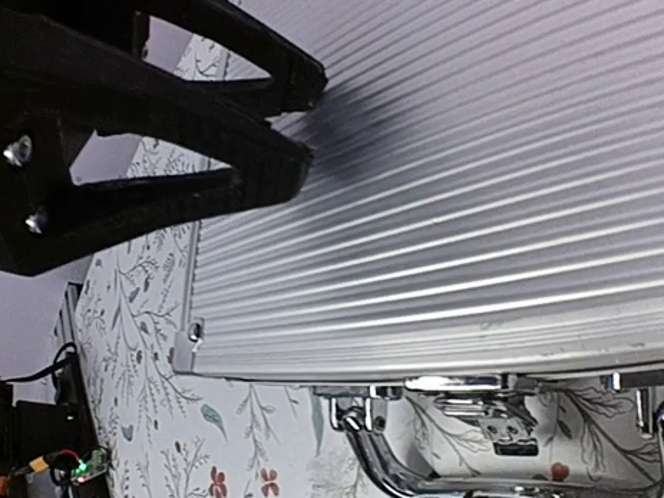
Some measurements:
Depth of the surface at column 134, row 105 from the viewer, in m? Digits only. 0.088
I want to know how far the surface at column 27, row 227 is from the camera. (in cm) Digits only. 10.0
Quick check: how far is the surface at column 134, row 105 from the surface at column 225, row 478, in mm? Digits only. 203
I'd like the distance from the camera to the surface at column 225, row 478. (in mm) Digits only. 228
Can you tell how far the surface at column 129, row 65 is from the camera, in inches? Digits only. 3.4
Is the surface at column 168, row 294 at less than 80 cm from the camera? Yes.
